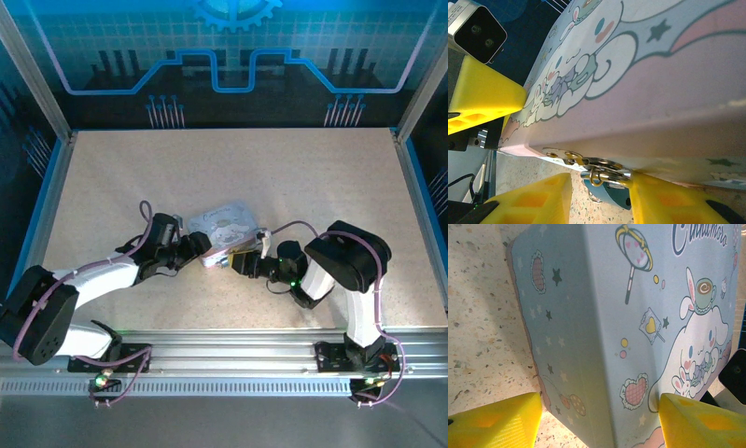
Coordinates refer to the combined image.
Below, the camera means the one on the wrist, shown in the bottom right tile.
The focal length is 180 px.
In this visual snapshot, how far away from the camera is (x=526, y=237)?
0.078 meters

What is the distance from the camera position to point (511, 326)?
0.360 ft

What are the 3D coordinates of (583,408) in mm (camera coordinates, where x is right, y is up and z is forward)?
(-6, -33, 84)

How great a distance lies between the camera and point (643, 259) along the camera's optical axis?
0.067m

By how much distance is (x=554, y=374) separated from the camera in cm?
9.8

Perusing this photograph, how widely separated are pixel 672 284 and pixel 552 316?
0.185ft

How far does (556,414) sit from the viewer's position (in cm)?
11.6

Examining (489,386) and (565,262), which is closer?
(565,262)

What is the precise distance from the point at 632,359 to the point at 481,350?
8.4cm

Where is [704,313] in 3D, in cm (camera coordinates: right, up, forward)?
(7.1, 1.4, 11.8)

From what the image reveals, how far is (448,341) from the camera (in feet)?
0.297

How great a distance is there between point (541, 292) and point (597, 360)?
41 mm

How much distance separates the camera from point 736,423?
0.204 feet

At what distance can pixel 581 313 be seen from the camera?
0.206 ft

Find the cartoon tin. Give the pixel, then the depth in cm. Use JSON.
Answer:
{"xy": [601, 317], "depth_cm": 5.8}

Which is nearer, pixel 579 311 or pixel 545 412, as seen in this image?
pixel 579 311

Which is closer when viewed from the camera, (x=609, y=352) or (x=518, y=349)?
(x=609, y=352)

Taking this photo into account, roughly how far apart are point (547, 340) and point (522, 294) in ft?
0.100
